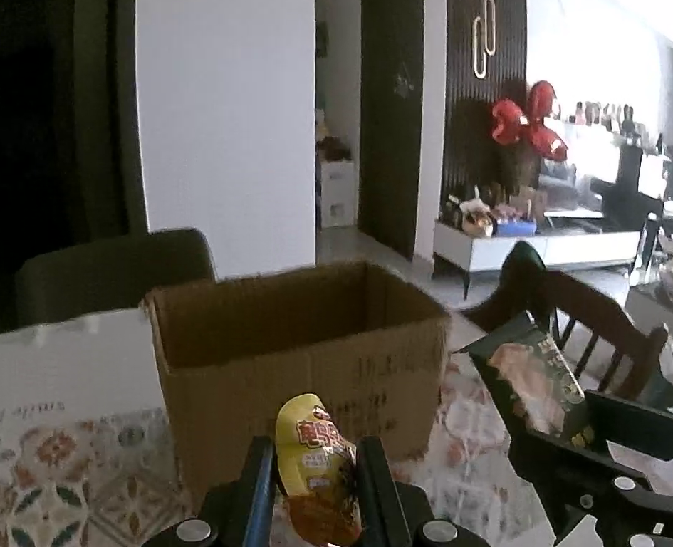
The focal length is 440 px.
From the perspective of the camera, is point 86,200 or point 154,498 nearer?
point 154,498

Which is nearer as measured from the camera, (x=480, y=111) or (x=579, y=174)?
(x=480, y=111)

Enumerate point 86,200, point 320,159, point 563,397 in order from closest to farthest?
point 563,397
point 86,200
point 320,159

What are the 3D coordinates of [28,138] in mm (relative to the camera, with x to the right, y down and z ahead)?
(-1083, -533, 1241)

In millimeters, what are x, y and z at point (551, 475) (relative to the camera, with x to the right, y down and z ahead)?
(73, 64, 122)

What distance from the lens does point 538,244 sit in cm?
260.6

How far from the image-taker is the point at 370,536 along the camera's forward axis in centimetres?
8.0

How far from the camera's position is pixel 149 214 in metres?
1.36

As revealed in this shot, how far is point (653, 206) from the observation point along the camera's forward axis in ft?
9.75

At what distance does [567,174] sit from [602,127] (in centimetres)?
58.8

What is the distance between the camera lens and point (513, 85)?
2584 mm

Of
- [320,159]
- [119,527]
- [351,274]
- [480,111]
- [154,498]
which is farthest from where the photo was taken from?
[320,159]

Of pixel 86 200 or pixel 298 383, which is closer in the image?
pixel 298 383

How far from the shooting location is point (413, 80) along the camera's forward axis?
2841mm

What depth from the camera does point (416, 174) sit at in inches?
116.43

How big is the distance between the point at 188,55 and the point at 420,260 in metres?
2.16

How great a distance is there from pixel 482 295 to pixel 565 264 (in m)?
0.81

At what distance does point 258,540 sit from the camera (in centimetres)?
7.5

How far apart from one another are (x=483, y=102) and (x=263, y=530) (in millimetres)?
2911

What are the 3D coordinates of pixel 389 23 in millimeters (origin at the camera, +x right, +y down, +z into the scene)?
(419, -1918, 2940)

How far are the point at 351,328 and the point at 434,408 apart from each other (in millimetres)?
142

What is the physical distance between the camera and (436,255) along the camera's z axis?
9.078 ft

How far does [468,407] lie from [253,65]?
128.3 cm
